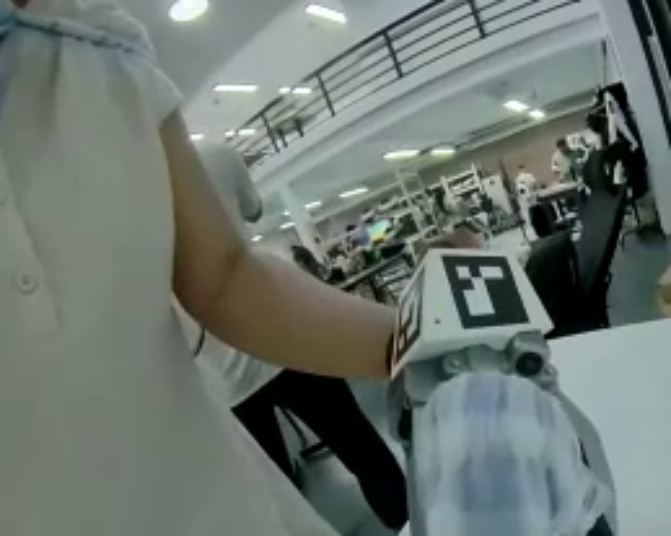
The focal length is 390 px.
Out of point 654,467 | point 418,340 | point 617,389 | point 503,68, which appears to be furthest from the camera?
point 503,68

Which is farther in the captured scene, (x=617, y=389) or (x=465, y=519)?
(x=617, y=389)

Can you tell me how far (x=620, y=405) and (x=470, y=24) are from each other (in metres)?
5.427

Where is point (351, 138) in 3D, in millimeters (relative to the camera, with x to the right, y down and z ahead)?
(160, -1865, 5899)

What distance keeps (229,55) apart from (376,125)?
2.457m

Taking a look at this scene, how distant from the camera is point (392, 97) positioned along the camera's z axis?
17.401ft

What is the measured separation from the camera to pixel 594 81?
410.5 centimetres

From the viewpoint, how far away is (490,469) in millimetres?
81

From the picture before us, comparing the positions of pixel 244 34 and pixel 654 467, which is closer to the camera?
pixel 654 467

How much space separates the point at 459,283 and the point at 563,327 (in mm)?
1092

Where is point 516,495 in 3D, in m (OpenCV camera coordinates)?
(0.040, 0.055, 0.077)

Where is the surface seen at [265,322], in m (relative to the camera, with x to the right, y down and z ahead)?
(-0.064, 0.048, 0.378)

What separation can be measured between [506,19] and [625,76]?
192.9 centimetres

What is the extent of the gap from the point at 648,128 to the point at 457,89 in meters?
2.515

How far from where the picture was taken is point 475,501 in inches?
3.18

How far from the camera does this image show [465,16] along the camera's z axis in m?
4.445

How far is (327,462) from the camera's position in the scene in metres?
2.284

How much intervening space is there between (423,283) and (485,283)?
40 millimetres

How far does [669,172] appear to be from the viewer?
110.45 inches

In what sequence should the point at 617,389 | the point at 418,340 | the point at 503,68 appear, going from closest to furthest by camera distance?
the point at 418,340, the point at 617,389, the point at 503,68

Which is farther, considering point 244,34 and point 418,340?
point 244,34

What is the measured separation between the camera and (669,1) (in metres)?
1.549

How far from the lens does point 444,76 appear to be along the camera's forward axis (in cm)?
486.1
